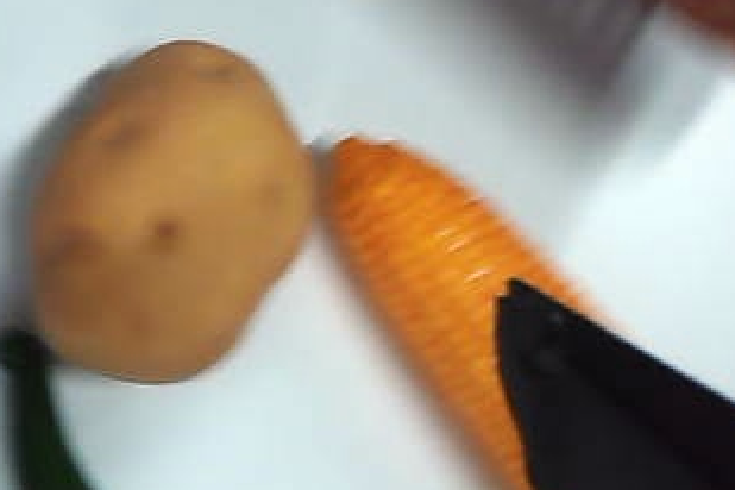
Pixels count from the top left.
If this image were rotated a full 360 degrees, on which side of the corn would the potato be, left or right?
left

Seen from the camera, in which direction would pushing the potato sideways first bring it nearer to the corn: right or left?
right

